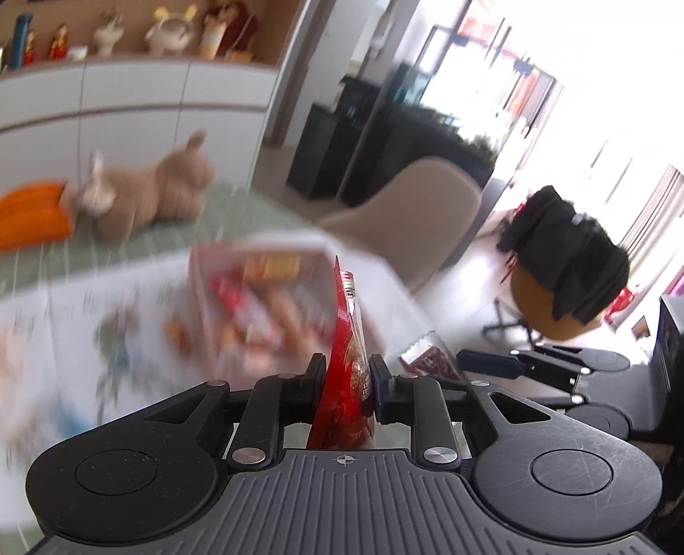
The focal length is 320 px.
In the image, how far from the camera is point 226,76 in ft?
3.452

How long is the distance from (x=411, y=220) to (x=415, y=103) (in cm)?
143.8

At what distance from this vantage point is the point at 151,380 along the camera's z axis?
0.289m

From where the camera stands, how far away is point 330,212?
2413 mm

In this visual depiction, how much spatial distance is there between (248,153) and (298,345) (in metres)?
1.267

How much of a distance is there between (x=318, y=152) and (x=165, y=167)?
190.7 cm

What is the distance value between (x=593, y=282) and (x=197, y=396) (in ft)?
5.317

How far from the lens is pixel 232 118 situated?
121.0 centimetres

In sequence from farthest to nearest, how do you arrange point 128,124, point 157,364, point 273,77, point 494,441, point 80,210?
point 273,77 → point 128,124 → point 80,210 → point 157,364 → point 494,441

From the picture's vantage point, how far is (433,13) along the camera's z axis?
1.733 metres

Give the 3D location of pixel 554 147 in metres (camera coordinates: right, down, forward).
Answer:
(2.491, -1.543, 2.988)

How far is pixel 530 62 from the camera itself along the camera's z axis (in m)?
1.467

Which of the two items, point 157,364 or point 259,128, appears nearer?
point 157,364

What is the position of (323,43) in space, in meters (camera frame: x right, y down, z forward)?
(-0.175, -2.221, 2.489)

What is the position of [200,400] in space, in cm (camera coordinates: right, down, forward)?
(-4.1, 3.5, 8.3)

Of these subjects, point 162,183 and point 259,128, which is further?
point 259,128

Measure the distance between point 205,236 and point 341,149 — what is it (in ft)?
6.422

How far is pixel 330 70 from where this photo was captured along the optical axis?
8.929ft

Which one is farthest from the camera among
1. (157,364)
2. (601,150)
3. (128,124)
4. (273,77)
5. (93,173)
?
(601,150)

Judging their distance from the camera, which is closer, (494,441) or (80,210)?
(494,441)

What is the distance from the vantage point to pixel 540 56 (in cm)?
225.6

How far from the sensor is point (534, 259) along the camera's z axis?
1427 millimetres

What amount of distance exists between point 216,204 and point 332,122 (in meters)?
1.754
